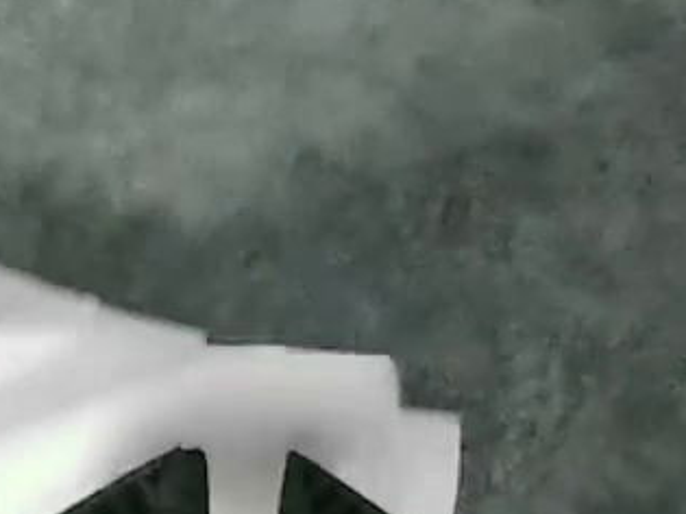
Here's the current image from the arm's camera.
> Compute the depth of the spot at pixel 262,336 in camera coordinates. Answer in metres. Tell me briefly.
Along the camera's viewing axis, the spot at pixel 262,336 is 0.173 m out.
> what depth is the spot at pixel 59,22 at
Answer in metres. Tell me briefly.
The range from the camera to the spot at pixel 59,22 is 0.162 m.
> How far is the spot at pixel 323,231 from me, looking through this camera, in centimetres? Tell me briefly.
The distance from the camera to the spot at pixel 323,231 is 17.2 cm.
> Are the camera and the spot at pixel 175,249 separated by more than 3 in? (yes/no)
Yes.
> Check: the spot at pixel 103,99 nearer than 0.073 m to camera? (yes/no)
No.
